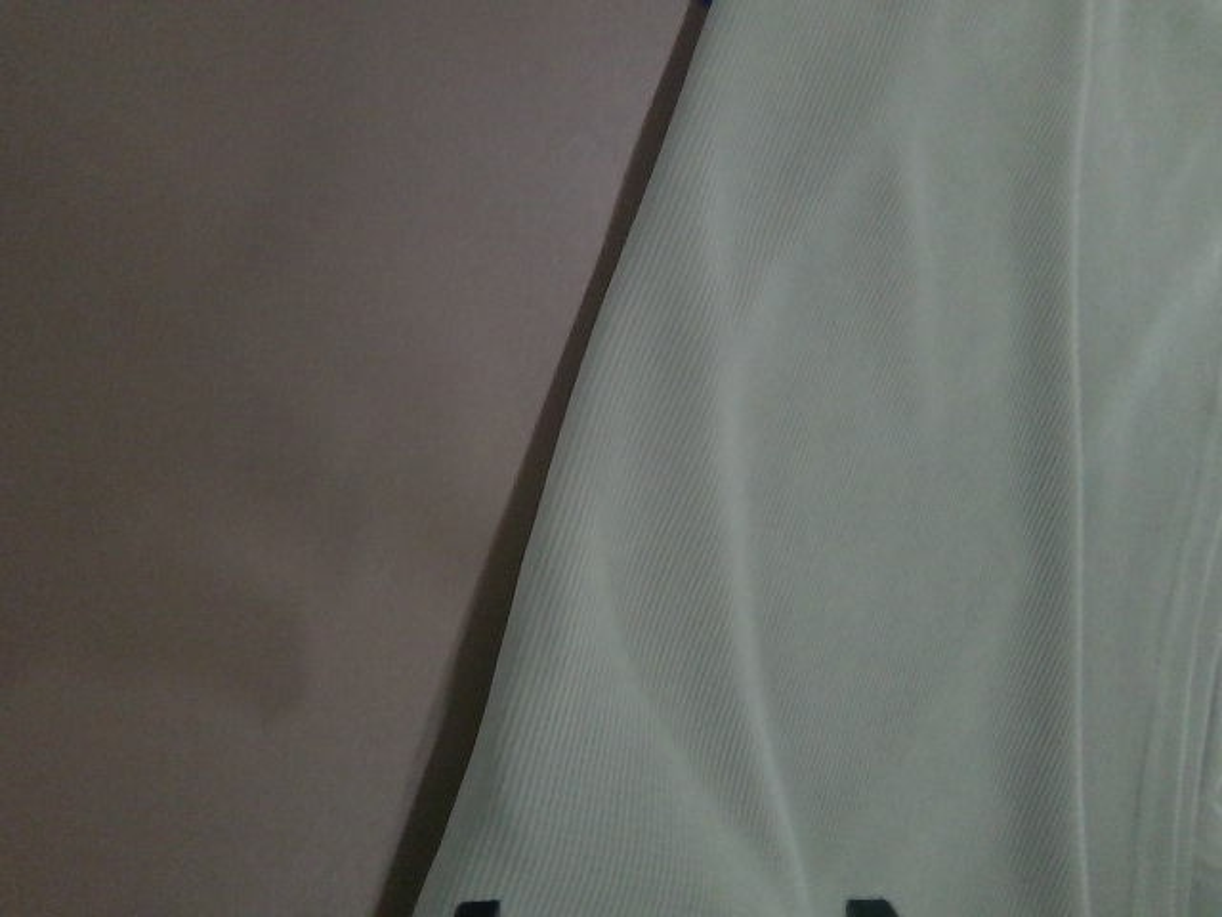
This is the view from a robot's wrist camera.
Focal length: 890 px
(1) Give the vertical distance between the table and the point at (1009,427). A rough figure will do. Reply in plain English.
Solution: It's 0 millimeters up.
